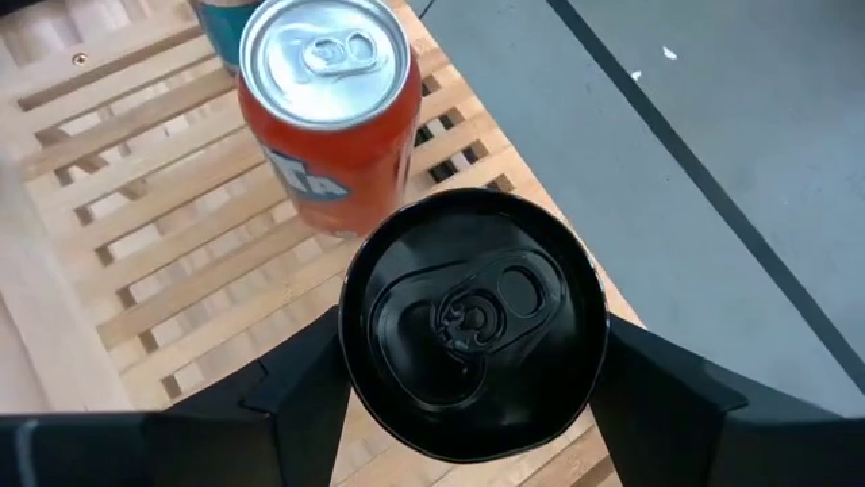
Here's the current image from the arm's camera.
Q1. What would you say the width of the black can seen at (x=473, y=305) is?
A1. 5 centimetres

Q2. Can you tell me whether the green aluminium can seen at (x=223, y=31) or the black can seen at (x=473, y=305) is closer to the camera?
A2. the black can

